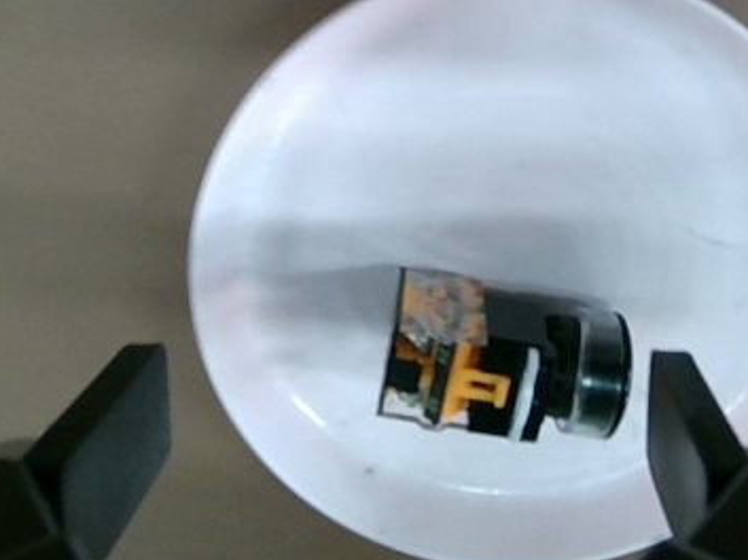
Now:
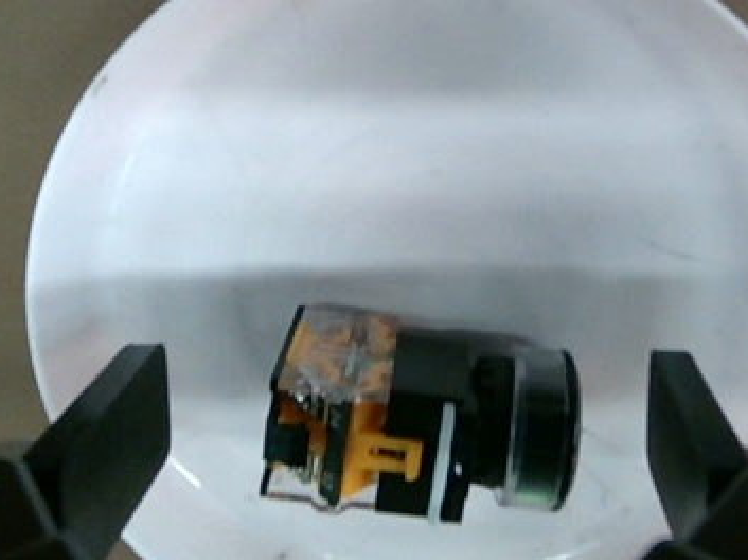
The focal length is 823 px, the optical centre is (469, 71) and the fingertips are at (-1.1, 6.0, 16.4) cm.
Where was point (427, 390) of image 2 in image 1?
[514, 338]
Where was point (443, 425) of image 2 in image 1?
[529, 365]
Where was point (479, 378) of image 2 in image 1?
[552, 331]
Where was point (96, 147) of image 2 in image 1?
[254, 131]
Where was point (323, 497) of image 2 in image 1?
[427, 417]
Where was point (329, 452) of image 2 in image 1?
[436, 382]
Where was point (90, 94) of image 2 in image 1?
[259, 90]
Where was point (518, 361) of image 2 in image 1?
[582, 320]
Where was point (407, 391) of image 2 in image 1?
[500, 337]
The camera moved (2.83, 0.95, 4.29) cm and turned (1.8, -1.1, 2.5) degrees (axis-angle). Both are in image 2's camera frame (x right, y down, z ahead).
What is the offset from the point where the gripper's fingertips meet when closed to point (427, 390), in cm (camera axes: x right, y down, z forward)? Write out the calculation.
Match in image 1: (514, 338)
Lens distortion: small
With the camera's turn undone = (514, 338) rotated by (-1.8, 1.1, -2.5) degrees = (543, 365)
Shift in x = 543 - 427 = 116 px
Pixels from centre = 543 - 469 = 74 px
Depth = (focal length * move right - pixels from centre * move ahead) / shift = (823 * 2.83 - 74 * 4.29) / 116 = (2329.09 - 317.46) / 116 = 2011.63 / 116 = 17.3 cm
Right of the camera = (x - centre x) * depth / focal length = (427 - 469) * 17.3 / 823 = -0.9 cm
Down from the camera = (y - centre y) * depth / focal length = (390 - 71) * 17.3 / 823 = 6.7 cm
Offset = (right, down, depth) - fingertips = (-0.9, 6.7, 17.3) - (-1.1, 6.0, 16.4) = (0.2, 0.7, 0.9) cm
Is that point where the fingertips would close? maybe
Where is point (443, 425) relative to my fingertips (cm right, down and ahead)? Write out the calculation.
Match in image 1: (529, 365)
Lens distortion: small
With the camera's turn undone = (529, 365) rotated by (-1.8, 1.1, -2.5) degrees = (559, 392)
Shift in x = 559 - 443 = 116 px
Pixels from centre = 559 - 469 = 90 px
Depth = (focal length * move right - pixels from centre * move ahead) / shift = (823 * 2.83 - 90 * 4.29) / 116 = (2329.09 - 386.1) / 116 = 1942.99 / 116 = 16.7 cm
Right of the camera = (x - centre x) * depth / focal length = (443 - 469) * 16.7 / 823 = -0.5 cm
Down from the camera = (y - centre y) * depth / focal length = (425 - 71) * 16.7 / 823 = 7.2 cm
Offset = (right, down, depth) - fingertips = (-0.5, 7.2, 16.7) - (-1.1, 6.0, 16.4) = (0.6, 1.2, 0.3) cm
Is that point where the fingertips would close? maybe
